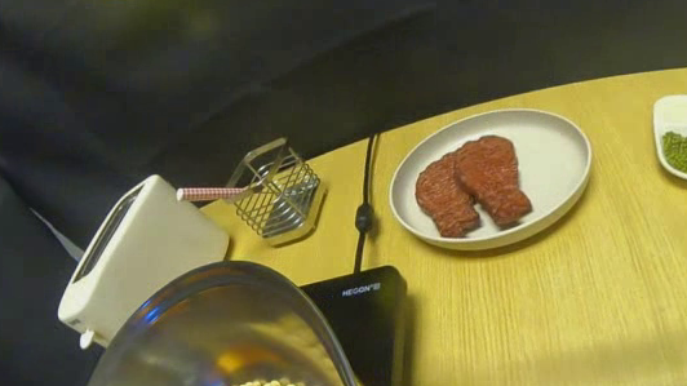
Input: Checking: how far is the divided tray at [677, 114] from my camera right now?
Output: 32.8 cm.
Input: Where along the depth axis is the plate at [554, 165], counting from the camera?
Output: 36.7 cm.
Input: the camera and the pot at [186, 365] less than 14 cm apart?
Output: No.
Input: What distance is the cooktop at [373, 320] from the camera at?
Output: 27.9 cm.
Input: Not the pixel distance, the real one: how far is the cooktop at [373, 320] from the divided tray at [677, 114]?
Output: 38.5 cm.
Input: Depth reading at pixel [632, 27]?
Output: 40.6 cm.
